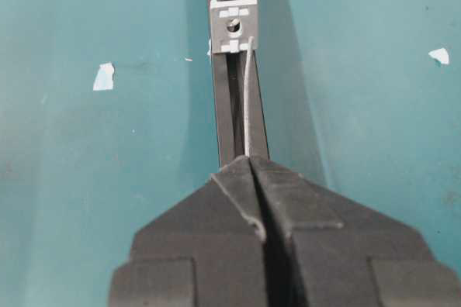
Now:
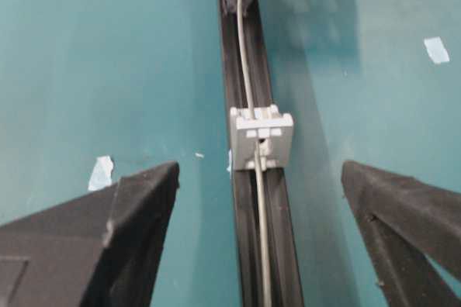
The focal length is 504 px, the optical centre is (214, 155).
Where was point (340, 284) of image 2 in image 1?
[307, 154]
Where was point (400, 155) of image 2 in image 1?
[363, 53]
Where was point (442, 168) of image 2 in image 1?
[399, 62]
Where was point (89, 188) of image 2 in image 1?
[94, 89]
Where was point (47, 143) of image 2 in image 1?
[56, 55]
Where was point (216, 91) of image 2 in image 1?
[202, 8]
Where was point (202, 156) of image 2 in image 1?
[191, 60]
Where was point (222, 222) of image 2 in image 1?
[207, 111]
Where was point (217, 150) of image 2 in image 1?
[203, 55]
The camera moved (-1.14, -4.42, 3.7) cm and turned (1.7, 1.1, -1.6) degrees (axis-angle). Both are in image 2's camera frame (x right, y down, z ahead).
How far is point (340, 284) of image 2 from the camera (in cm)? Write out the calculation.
In image 1: (307, 154)
Lens distortion: small
Corrected for the turn = (307, 154) rotated by (-1.7, -1.1, 1.6) degrees = (297, 171)
Shift in y = 171 − 284 = -113 px
Pixels from centre = 171 − 155 = 16 px
Depth = (focal length × move down − pixels from centre × move ahead) / shift = (504 × (-4.42) − 16 × 3.7) / (-113) = (-2227.68 − 59.2) / (-113) = -2286.88 / (-113) = 20.2 cm
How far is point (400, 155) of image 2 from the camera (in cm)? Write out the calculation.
In image 1: (363, 53)
Lens distortion: small
Corrected for the turn = (363, 53) rotated by (-1.7, -1.1, 1.6) degrees = (354, 73)
Shift in y = 73 − 155 = -82 px
Pixels from centre = 73 − 155 = -82 px
Depth = (focal length × move down − pixels from centre × move ahead) / shift = (504 × (-4.42) − (-82) × 3.7) / (-82) = (-2227.68 − (-303.4)) / (-82) = -1924.28 / (-82) = 23.5 cm
